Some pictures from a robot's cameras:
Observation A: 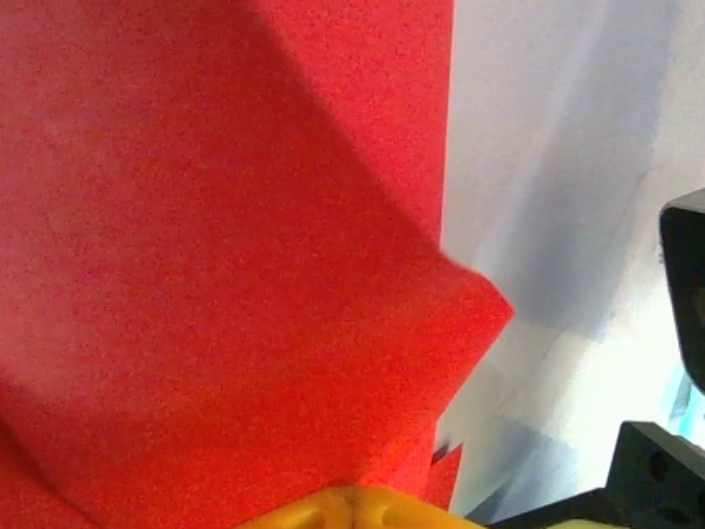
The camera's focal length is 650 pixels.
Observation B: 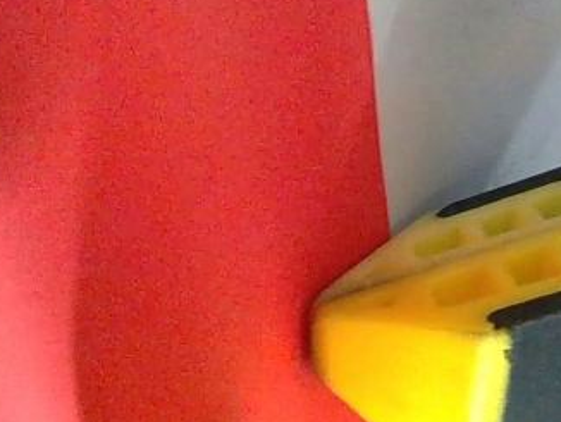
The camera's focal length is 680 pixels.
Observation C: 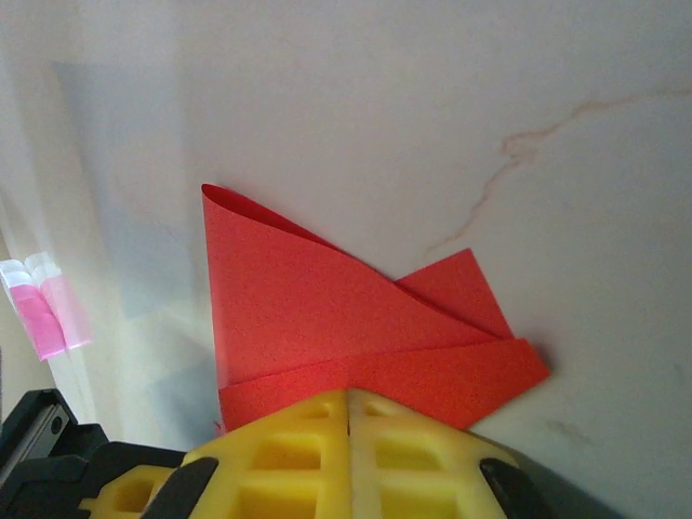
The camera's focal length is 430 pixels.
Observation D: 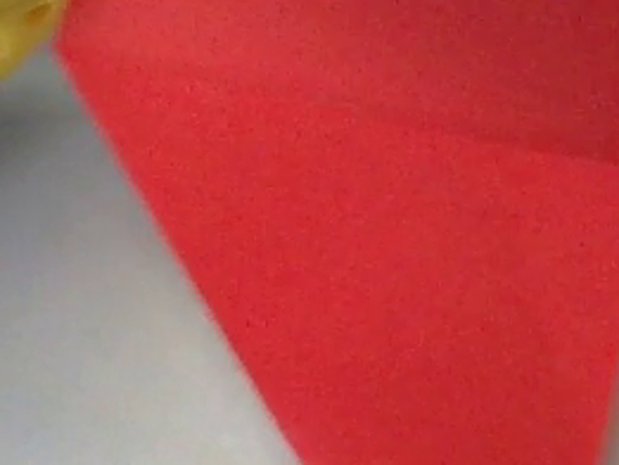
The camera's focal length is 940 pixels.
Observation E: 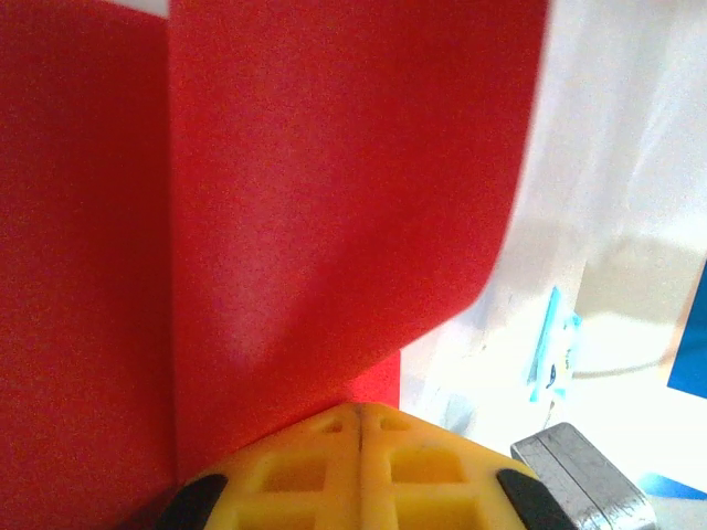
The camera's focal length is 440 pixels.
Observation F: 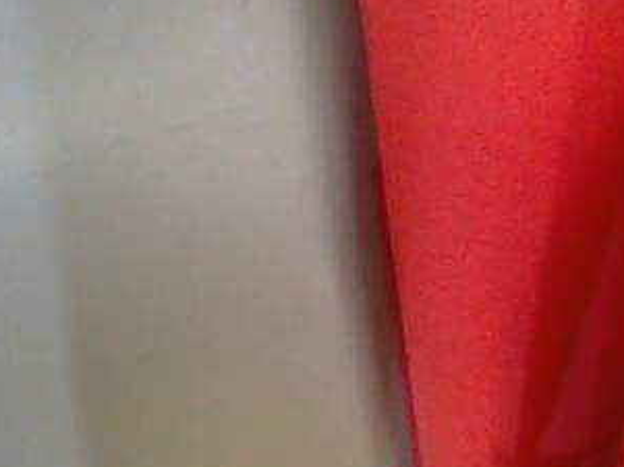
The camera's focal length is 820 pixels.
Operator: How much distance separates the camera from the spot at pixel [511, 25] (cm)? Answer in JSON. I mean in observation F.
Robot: {"value_cm": 8.2}
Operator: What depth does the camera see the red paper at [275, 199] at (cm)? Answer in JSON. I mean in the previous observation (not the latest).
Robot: {"value_cm": 6.6}
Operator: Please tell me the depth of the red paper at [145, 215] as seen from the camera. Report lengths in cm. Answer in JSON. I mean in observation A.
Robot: {"value_cm": 5.8}
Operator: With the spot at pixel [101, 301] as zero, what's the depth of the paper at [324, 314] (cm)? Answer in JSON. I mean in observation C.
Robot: {"value_cm": -16.1}
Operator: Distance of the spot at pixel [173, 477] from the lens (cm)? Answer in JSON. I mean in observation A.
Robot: {"value_cm": 6.7}
